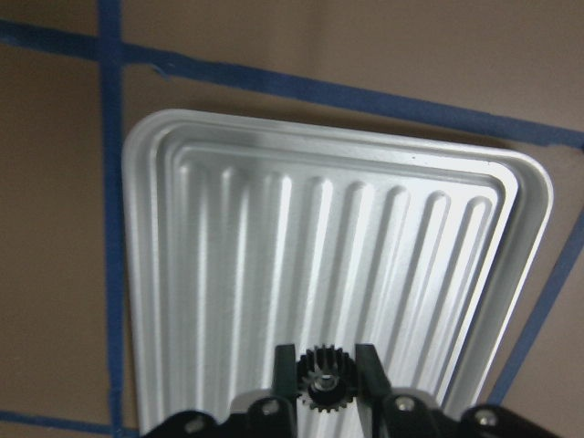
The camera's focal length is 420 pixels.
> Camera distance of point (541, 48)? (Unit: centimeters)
18.2 cm
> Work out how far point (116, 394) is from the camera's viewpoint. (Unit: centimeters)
26.8 cm
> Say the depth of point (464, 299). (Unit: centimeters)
23.5 cm
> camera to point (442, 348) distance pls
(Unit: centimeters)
24.9 cm
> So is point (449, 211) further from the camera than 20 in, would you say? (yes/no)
no
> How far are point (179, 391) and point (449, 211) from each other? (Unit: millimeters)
194 mm
